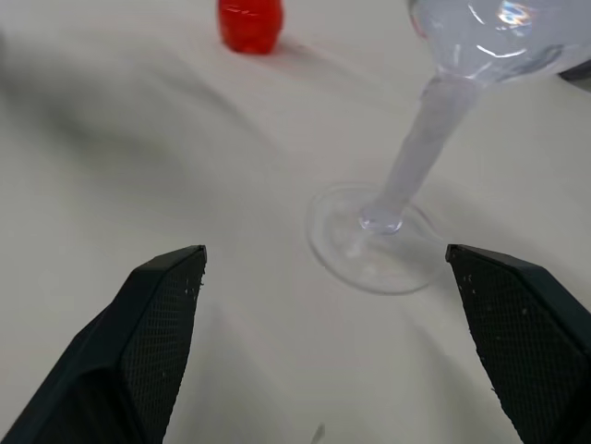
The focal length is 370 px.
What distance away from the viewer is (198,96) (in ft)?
0.89

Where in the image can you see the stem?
[417, 153]

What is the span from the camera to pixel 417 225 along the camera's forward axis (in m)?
0.20

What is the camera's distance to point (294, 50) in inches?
14.37

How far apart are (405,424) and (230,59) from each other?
311 millimetres

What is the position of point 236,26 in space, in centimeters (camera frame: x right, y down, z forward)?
(-4.6, -16.9, 31.7)

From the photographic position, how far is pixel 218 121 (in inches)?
9.85

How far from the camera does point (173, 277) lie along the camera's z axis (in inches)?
3.07

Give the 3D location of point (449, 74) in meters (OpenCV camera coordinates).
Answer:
(0.053, -0.048, 0.120)

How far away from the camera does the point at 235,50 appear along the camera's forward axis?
338 mm

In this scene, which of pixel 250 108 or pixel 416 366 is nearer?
pixel 416 366

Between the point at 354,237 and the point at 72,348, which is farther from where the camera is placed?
the point at 354,237

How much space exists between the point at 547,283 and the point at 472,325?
2.3 centimetres

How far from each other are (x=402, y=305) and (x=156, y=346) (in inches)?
4.70

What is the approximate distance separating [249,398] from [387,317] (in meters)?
0.07

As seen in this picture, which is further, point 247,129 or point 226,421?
point 247,129

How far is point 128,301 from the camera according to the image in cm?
6.7

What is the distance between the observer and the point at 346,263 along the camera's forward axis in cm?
17.5
